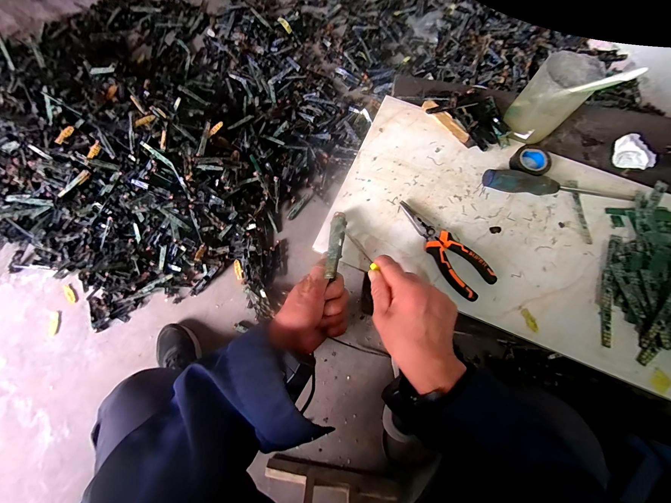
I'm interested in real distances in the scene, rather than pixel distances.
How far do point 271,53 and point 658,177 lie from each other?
1092 mm

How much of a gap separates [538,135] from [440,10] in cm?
96.3

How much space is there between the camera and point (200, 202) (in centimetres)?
76.5

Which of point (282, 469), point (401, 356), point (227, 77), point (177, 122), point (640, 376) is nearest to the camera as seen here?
point (401, 356)

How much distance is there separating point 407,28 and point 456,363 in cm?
123.4

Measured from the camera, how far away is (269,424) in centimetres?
25.6

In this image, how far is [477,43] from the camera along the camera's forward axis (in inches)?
40.19

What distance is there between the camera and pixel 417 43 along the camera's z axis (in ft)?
3.44

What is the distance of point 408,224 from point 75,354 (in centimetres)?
88.8

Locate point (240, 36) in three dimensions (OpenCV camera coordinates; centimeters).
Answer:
(-34.1, -77.3, 102.1)

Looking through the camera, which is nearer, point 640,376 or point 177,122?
point 640,376

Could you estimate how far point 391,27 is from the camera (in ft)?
3.44

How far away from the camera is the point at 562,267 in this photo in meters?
0.39

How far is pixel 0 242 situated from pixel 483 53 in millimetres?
1604

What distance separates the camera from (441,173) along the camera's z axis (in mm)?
429

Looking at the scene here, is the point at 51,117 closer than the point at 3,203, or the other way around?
the point at 51,117

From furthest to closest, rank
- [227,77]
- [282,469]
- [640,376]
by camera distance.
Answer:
[227,77], [282,469], [640,376]

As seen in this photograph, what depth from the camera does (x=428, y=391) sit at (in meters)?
0.27

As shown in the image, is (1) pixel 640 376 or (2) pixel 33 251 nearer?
(1) pixel 640 376

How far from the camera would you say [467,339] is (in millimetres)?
774

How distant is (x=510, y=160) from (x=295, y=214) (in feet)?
1.92

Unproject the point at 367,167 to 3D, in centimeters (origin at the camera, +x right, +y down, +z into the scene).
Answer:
(4.8, -12.6, 42.4)

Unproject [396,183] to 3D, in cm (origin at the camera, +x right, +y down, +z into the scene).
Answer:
(9.0, -10.0, 42.0)
